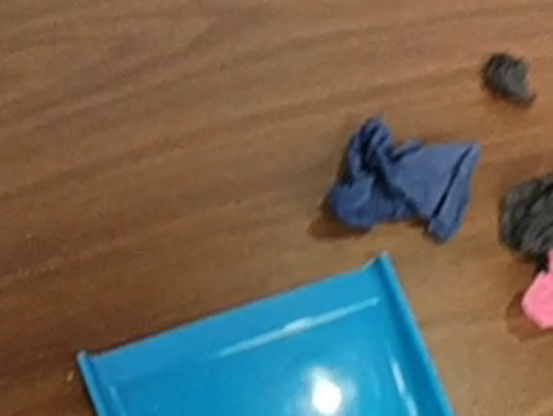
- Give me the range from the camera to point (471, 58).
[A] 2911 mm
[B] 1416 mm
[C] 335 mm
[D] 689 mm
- [C]
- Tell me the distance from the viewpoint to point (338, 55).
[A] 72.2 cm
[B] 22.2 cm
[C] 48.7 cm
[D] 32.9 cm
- [D]
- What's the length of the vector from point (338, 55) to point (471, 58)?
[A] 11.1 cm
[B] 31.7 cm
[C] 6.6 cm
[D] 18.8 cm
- [C]
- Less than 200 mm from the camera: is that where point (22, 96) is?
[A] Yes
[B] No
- [B]
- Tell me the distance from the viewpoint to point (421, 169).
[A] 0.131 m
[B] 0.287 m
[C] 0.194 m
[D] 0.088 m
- [B]
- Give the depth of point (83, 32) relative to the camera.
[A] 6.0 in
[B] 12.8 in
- [B]
